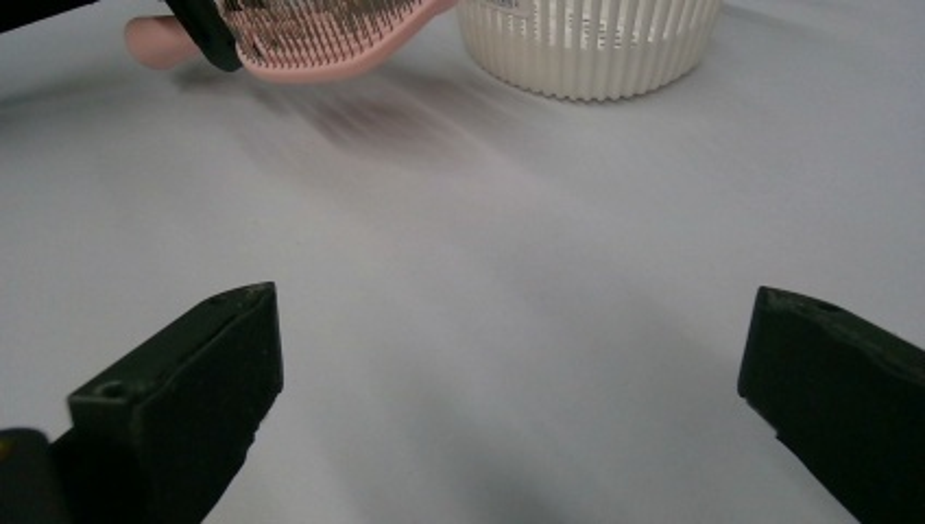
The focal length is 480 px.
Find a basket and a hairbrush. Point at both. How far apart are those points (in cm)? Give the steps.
Basket: at (614, 57), depth ≈ 22.8 cm
Hairbrush: at (299, 40), depth ≈ 21.2 cm
Difference in the image plane ≈ 14.6 cm
Depth difference = 22.8 - 21.2 = 1.6 cm
Distance = √(difference in the image plane² + depth difference²) = √(14.6² + 1.6²) = 14.7 cm
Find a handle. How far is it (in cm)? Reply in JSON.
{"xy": [162, 46], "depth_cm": 28.1}
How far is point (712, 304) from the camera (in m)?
0.170
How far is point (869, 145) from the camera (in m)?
0.210
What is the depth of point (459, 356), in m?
0.168
